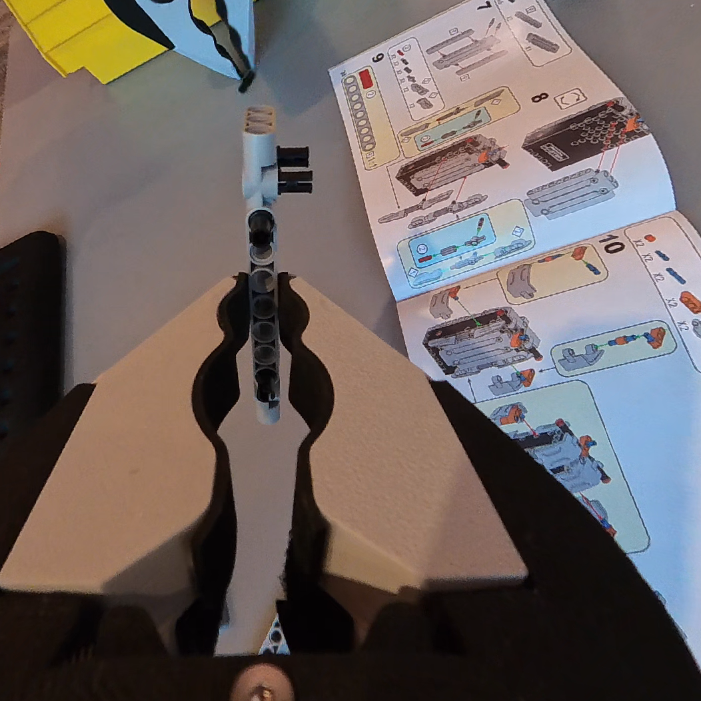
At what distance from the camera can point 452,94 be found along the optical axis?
305 mm

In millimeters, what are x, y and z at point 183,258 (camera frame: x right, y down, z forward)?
(-111, -61, 333)

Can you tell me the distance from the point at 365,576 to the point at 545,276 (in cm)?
21.1

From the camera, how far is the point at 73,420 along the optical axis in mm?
82

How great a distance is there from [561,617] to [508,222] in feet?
0.713

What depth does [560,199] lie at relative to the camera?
0.254m

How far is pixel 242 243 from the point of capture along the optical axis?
0.322m

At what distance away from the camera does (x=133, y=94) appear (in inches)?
16.12

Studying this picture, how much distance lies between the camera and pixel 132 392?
88mm

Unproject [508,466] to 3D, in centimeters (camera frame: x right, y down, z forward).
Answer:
(2.2, 1.7, 8.4)

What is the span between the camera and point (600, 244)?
25.4cm

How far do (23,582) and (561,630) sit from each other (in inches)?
2.44

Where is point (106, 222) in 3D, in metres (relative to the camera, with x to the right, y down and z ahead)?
(-0.182, -0.096, 0.368)

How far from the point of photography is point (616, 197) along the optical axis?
25.1 cm

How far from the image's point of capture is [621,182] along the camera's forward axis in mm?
250
